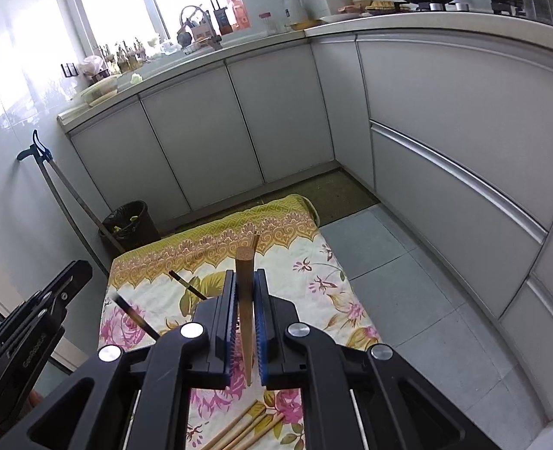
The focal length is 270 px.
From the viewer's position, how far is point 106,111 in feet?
2.97

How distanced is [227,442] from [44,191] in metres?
0.95

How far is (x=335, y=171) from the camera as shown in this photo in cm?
144.3

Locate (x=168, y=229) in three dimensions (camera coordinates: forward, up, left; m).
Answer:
(1.324, -0.027, 0.565)

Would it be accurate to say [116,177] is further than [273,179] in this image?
No

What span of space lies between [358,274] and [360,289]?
2.62 inches

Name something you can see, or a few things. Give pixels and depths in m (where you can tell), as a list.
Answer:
- floral cloth (336,308): 0.472 m
- wooden chopstick (246,308)
- black chopstick (187,286)

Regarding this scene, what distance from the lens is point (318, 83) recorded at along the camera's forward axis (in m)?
1.11

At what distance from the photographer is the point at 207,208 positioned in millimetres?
1327

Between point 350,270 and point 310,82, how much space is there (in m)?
0.84

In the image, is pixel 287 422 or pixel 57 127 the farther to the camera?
pixel 57 127

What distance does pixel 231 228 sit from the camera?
72.8cm

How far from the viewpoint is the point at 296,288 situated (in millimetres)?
534

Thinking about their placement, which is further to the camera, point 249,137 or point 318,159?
point 318,159

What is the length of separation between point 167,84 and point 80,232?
0.70 meters

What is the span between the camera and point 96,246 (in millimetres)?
941

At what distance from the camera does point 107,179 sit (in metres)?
1.07

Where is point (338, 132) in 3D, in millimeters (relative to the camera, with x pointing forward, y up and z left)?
(1195, 436, -303)
